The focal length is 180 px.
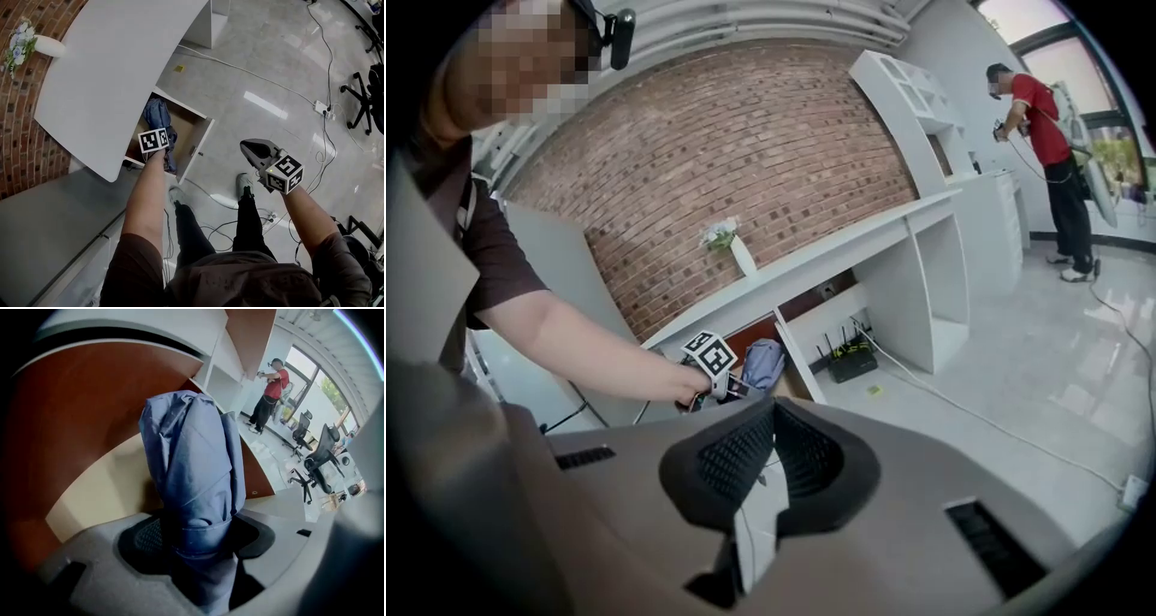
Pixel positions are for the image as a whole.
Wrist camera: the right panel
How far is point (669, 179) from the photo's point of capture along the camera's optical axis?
2.589ft

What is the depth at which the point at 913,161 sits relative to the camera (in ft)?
2.85

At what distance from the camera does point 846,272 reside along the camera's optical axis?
100.6 centimetres

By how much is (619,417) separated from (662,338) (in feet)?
1.81

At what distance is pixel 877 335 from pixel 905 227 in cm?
73.4

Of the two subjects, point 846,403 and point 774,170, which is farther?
point 774,170

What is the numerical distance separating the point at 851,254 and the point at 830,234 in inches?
25.50

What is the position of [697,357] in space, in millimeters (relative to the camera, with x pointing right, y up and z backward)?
(-132, -85, -299)

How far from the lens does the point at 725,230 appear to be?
783 millimetres

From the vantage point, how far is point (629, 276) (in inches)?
33.52

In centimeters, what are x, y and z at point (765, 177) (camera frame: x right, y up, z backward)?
(-4.5, 73.8, -88.5)

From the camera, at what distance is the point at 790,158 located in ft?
2.89

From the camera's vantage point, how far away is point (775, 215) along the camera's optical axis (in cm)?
93.9

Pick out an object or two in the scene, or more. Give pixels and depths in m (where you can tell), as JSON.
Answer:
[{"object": "umbrella", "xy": [761, 362], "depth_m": 0.404}, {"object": "red shirt", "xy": [1042, 133]}]

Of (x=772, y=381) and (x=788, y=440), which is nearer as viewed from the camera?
(x=788, y=440)

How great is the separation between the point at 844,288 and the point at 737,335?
0.77 meters

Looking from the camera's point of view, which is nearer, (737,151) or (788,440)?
(788,440)

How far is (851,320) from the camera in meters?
1.03
